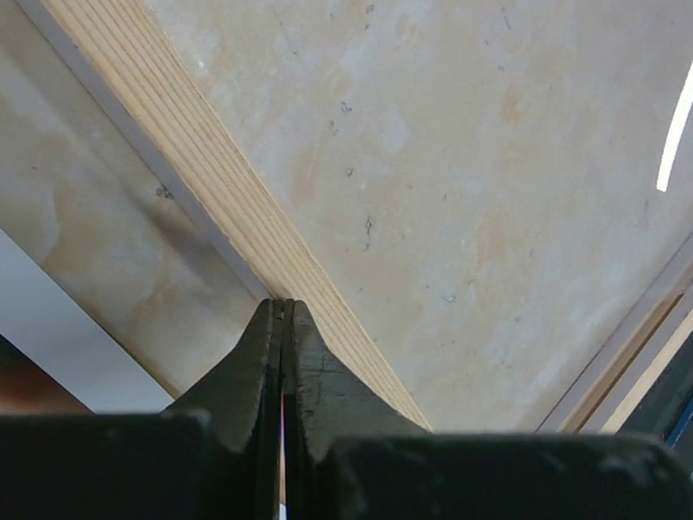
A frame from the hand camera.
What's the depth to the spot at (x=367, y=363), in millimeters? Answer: 181
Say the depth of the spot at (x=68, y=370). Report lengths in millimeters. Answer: 132
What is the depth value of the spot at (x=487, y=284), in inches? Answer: 9.1
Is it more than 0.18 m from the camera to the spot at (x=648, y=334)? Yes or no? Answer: Yes
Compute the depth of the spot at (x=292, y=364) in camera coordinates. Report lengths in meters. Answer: 0.099
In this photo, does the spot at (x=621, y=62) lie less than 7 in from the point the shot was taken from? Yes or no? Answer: No
